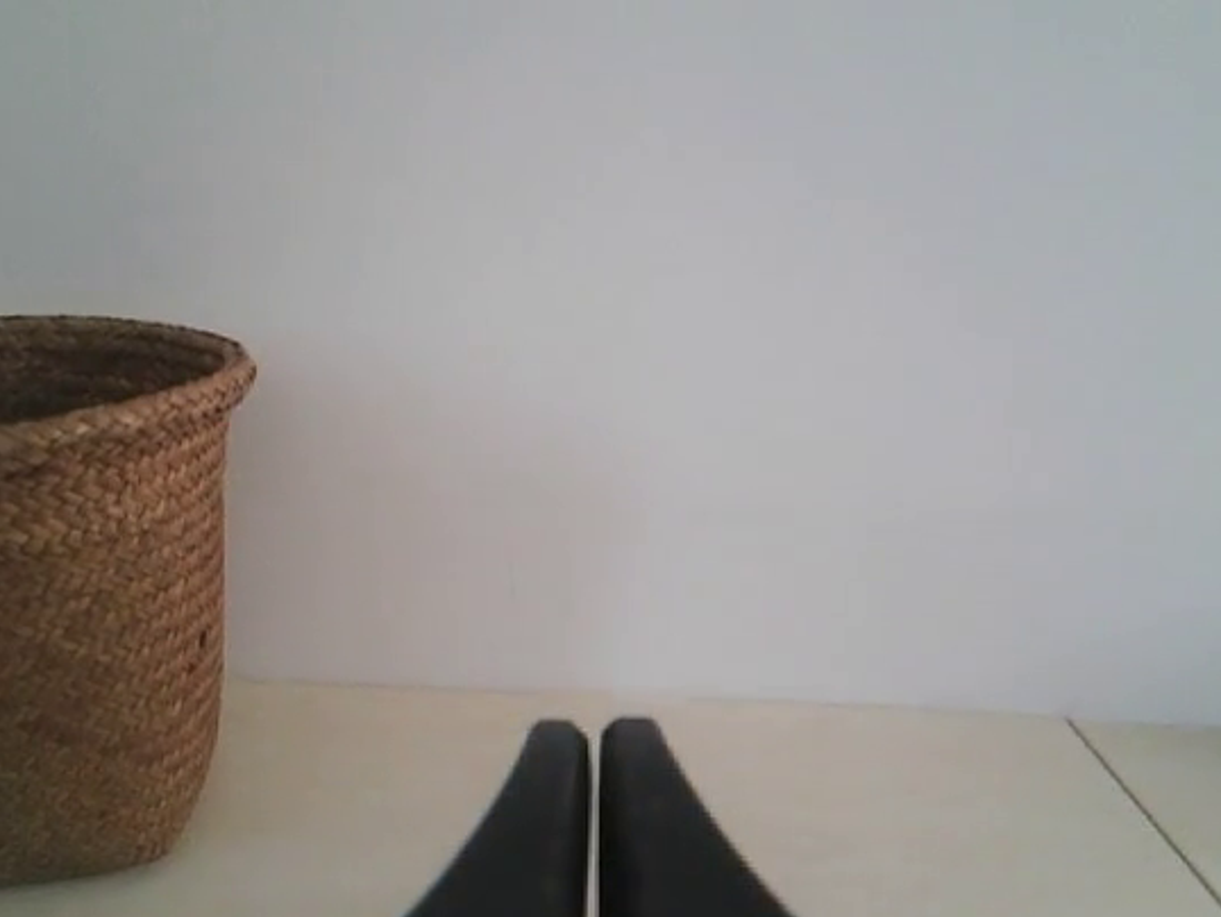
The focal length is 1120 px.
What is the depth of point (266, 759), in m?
0.66
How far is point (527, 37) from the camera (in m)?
0.60
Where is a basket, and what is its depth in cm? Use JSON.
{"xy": [55, 443], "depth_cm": 44.3}
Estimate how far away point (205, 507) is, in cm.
54.6
